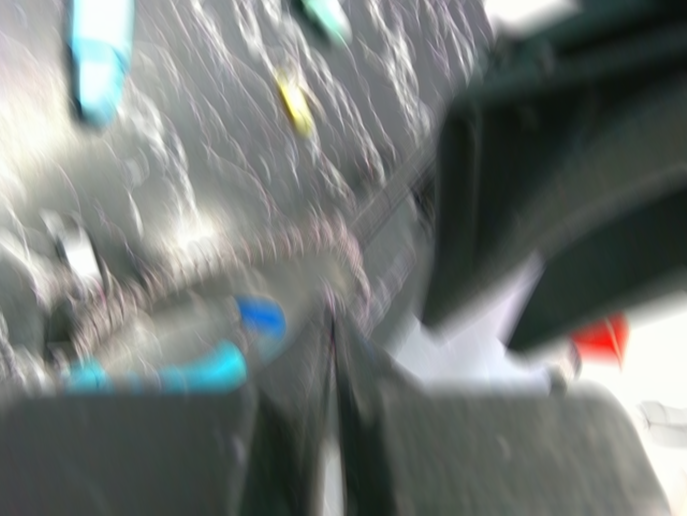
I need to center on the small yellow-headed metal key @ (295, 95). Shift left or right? For the small yellow-headed metal key @ (295, 95), it's left.
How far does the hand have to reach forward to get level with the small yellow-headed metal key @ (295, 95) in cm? 28 centimetres forward.
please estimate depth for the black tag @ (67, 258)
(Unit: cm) 26 centimetres or so.
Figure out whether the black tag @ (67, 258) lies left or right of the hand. Left.
